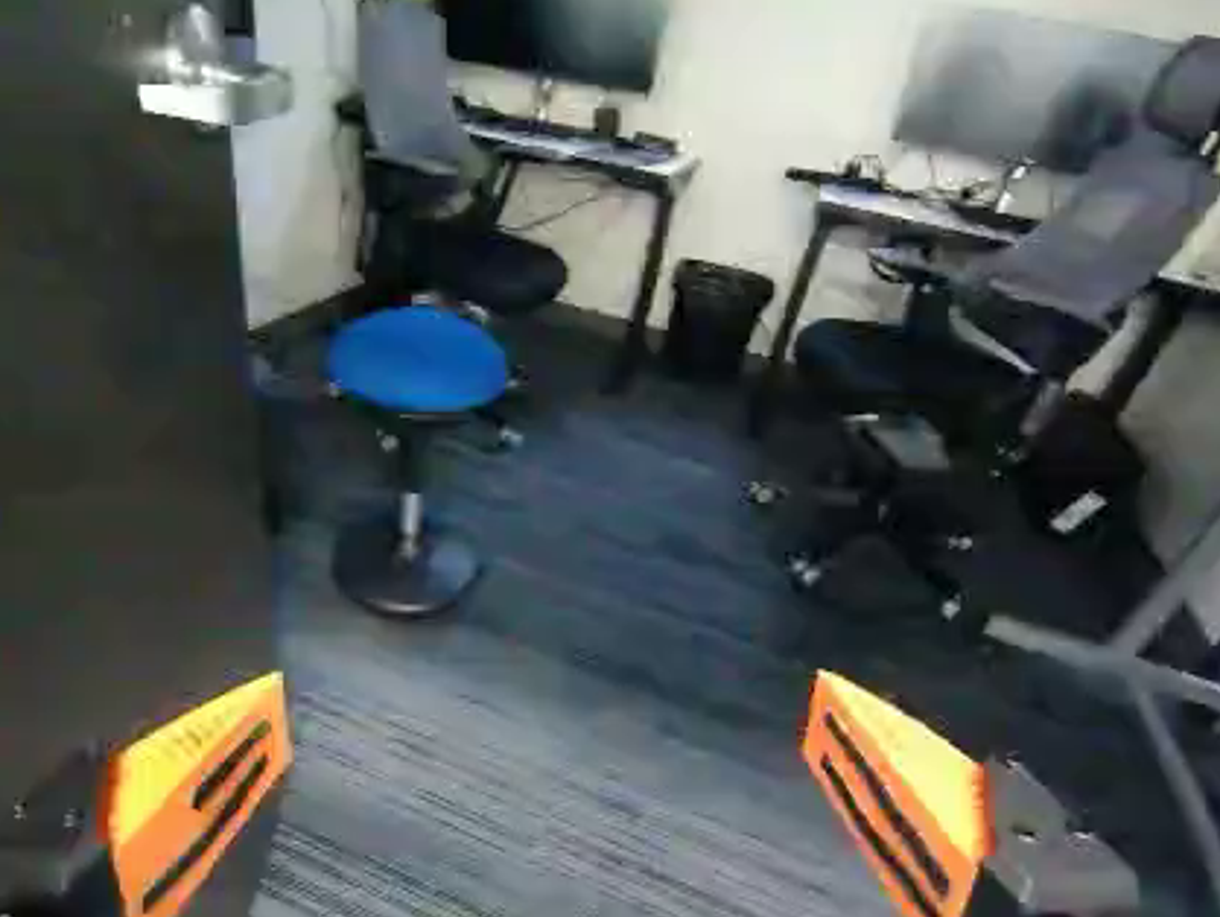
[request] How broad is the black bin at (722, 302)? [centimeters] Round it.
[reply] 31
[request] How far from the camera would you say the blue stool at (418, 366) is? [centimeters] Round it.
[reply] 122
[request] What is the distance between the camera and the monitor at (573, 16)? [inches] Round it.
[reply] 94
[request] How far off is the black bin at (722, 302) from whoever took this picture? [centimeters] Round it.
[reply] 255
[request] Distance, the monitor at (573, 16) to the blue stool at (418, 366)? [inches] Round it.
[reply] 76
